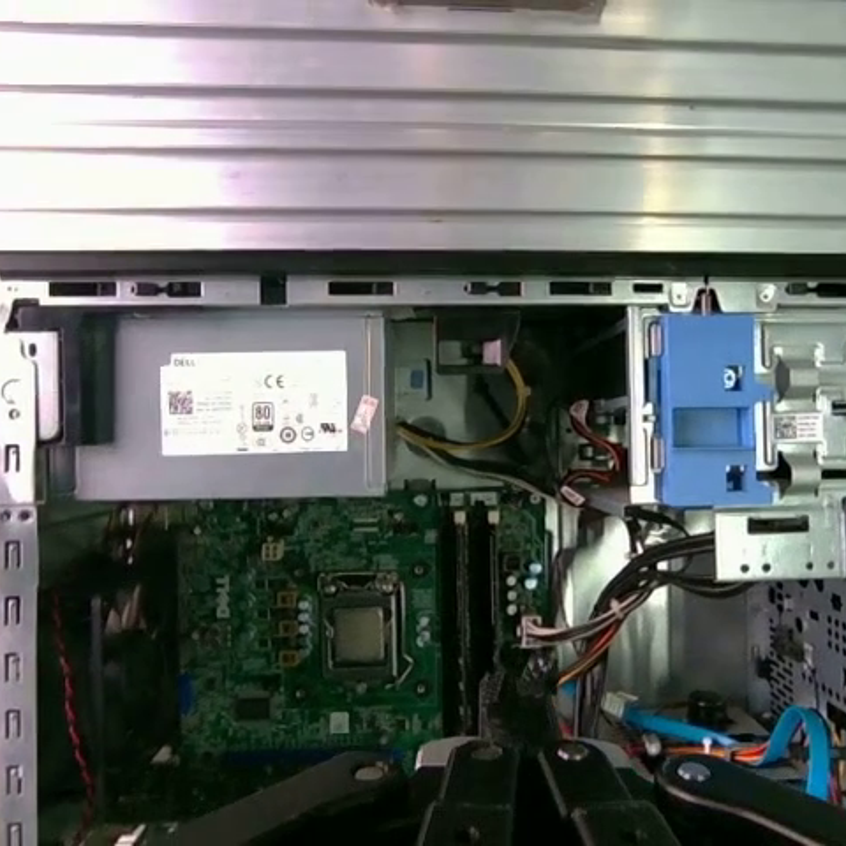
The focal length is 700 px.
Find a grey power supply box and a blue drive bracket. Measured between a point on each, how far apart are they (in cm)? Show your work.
Grey power supply box: at (237, 404), depth ~ 29.4 cm
Blue drive bracket: at (704, 388), depth ~ 29.7 cm
Gap across the image ~ 19.8 cm
Depth gap = 29.7 - 29.4 = 0.3 cm
Total distance = sqrt(gap across the image**2 + depth gap**2) = sqrt(19.8**2 + 0.3**2) = 19.8 cm
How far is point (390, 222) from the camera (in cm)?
45.7
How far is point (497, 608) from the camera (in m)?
0.434
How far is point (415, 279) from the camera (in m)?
0.290
